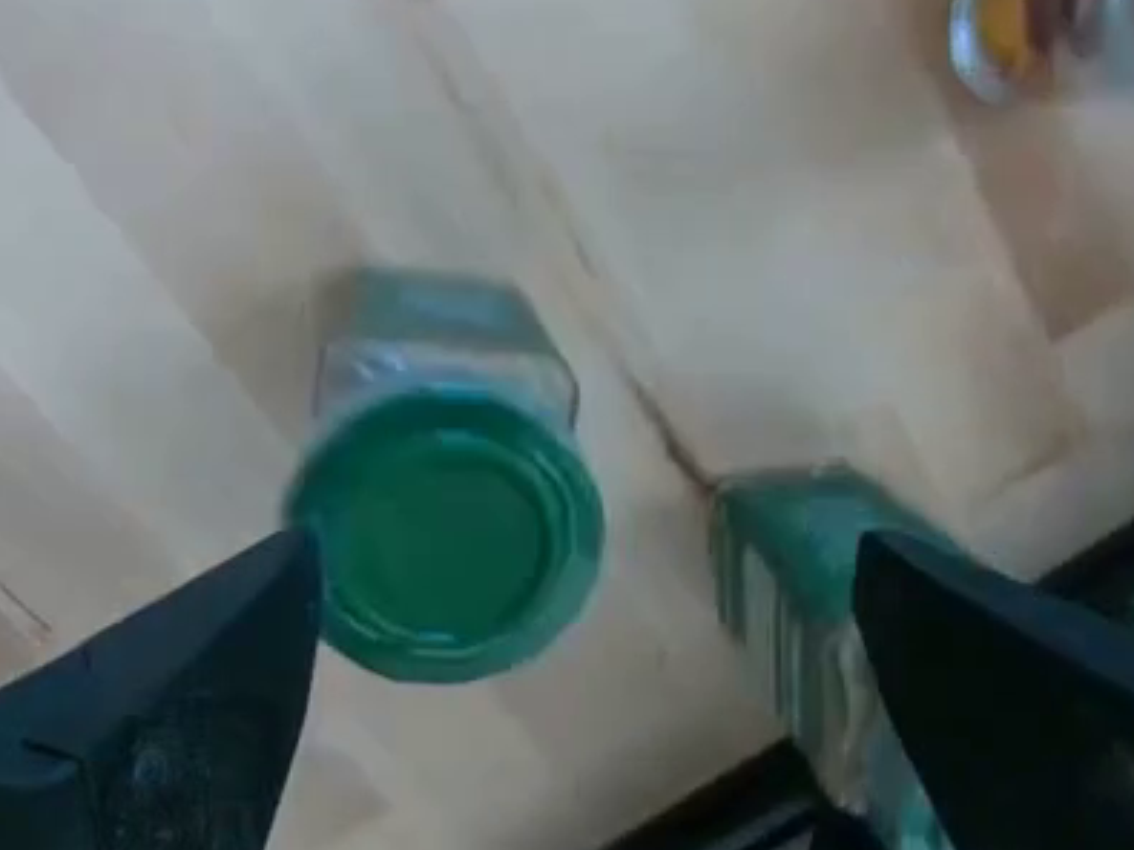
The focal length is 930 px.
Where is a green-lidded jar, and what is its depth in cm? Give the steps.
Location: (446, 503)
Edges: (303, 465), (598, 494)
Size in pixels = √((598 − 303)² + (494 − 465)²) = 296 px
True size ≈ 4.0 cm
Distance from the camera = focal length × true size / size in pixels = 930 × 4.0 / 296 = 12.6 cm
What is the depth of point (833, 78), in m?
0.217
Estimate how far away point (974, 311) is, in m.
0.238
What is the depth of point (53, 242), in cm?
21.1
